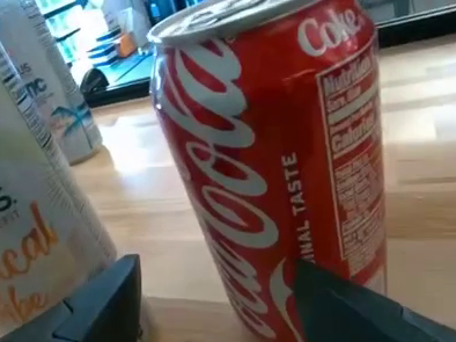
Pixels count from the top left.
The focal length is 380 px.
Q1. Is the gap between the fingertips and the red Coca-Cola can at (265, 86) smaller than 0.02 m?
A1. No

